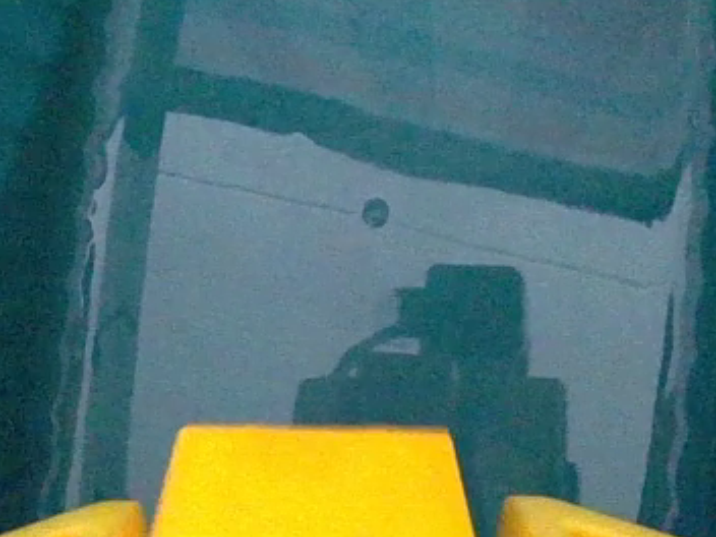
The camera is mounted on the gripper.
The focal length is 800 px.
Relative to the camera, point [672, 391] sits at a depth of 168 mm.
The Euclidean distance from point [672, 391] to point [631, 373] measures 8 mm.
Relative to the camera, point [436, 200] sits at a depth of 178 mm.
From where the picture was taken, point [420, 411] is about 176 mm away.
In terms of distance to the camera, between point [397, 487] and point [631, 373] the larger belongs to point [631, 373].
